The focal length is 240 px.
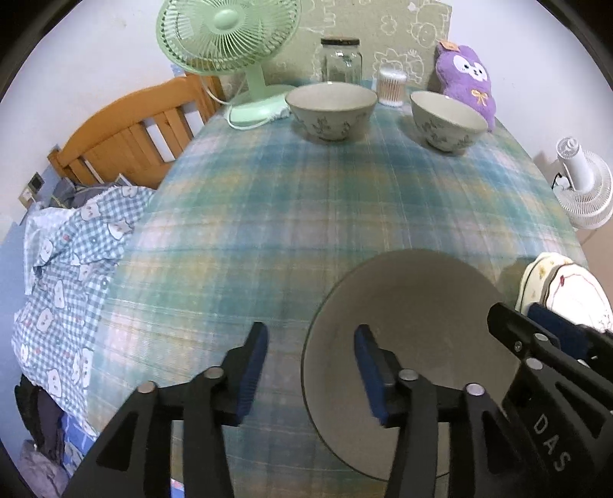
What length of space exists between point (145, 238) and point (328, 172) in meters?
0.24

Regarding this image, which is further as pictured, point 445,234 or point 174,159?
point 174,159

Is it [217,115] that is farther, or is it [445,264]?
[217,115]

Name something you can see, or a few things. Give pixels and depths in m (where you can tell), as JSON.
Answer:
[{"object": "purple plush toy", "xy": [465, 80]}, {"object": "green desk fan", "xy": [229, 41]}, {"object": "table", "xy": [267, 214], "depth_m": 0.242}, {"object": "glass jar", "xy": [340, 59]}, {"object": "plain grey plate", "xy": [414, 306], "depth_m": 0.123}]

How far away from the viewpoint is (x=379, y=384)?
0.227 ft

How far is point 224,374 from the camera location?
0.232ft

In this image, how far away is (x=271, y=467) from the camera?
0.13 m

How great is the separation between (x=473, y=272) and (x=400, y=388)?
0.09 metres

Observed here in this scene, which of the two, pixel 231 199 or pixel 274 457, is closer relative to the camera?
pixel 274 457

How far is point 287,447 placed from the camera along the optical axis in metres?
0.14

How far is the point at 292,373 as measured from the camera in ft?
0.54

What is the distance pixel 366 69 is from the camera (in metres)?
0.39

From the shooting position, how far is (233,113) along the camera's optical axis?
0.37 meters

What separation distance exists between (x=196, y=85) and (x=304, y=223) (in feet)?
1.70

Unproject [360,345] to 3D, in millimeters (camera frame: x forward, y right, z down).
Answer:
(92, 21, 33)

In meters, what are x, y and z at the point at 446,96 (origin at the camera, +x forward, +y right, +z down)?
(0.260, 0.226, -0.278)

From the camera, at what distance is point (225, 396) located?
0.212 ft

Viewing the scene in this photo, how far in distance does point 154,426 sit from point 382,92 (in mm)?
528
